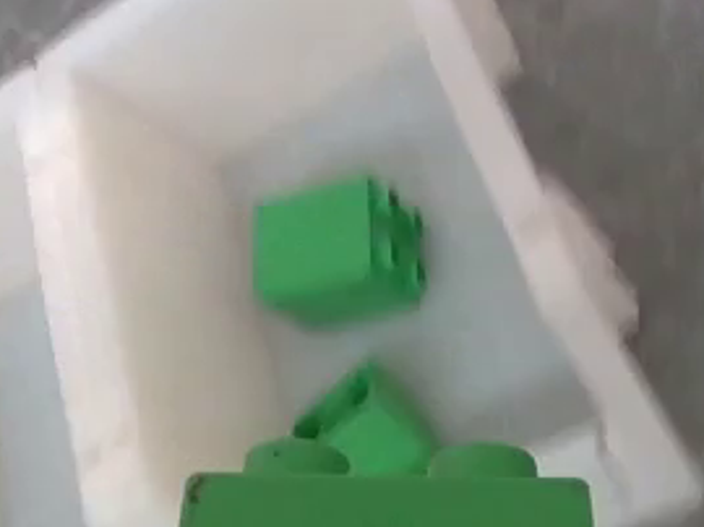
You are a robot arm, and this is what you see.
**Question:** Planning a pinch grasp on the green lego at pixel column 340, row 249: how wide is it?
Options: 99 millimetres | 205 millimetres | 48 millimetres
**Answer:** 48 millimetres

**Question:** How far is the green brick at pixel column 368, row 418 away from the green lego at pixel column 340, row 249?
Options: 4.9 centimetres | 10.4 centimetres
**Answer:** 4.9 centimetres

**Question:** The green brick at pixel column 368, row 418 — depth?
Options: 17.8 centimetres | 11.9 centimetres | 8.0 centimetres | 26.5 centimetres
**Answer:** 26.5 centimetres

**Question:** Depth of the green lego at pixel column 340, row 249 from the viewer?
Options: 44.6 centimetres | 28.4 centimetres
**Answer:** 28.4 centimetres

